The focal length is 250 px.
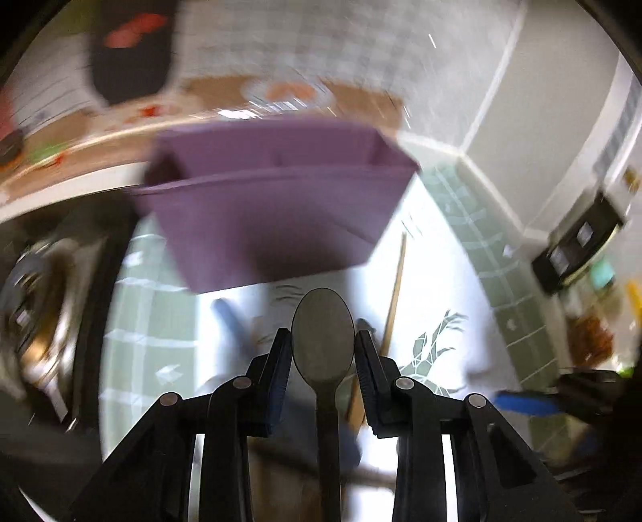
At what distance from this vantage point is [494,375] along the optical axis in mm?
187

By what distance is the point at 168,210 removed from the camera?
11.2 centimetres

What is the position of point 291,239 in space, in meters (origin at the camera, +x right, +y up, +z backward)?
(-0.021, 0.022, -0.166)

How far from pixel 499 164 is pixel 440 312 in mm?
270

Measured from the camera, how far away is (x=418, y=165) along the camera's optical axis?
15.1cm

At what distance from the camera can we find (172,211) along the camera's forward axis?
113mm

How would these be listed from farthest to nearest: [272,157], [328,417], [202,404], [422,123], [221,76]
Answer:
[422,123] → [221,76] → [272,157] → [328,417] → [202,404]

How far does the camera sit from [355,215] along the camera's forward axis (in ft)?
0.540

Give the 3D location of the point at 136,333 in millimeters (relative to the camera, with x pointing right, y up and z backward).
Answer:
(-141, -47, -144)

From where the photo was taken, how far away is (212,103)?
24.9cm

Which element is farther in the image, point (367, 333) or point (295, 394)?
point (295, 394)

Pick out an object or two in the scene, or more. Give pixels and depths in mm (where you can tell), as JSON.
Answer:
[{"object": "grey metal spoon", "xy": [321, 333], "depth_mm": 124}, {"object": "black box", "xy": [578, 245]}, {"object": "purple divided utensil holder", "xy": [277, 201], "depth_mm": 134}, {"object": "plate", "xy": [288, 96], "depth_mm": 263}, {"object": "wooden chopstick", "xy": [394, 297], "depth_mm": 216}]

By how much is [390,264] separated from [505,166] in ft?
0.859

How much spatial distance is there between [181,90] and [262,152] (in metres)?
0.204

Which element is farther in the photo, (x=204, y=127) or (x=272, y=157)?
(x=272, y=157)

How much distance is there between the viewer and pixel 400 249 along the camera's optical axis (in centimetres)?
25.1

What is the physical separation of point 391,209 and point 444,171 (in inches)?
10.94

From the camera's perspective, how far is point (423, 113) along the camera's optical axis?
296 mm
